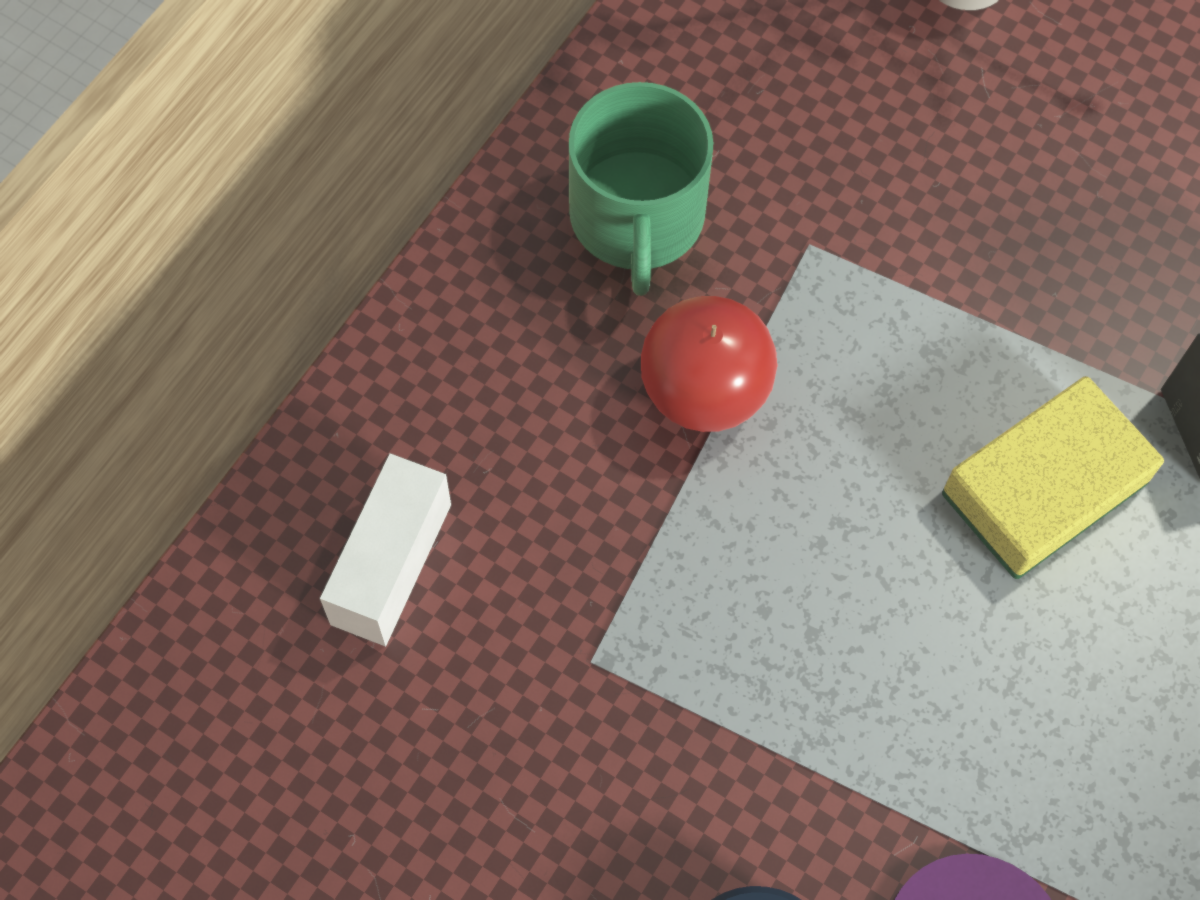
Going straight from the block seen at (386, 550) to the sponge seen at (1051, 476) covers 14.7 inches.
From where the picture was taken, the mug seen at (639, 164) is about 45.4 inches away.
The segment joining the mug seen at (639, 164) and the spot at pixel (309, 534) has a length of 12.2 inches.
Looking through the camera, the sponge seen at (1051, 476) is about 40.8 inches away.
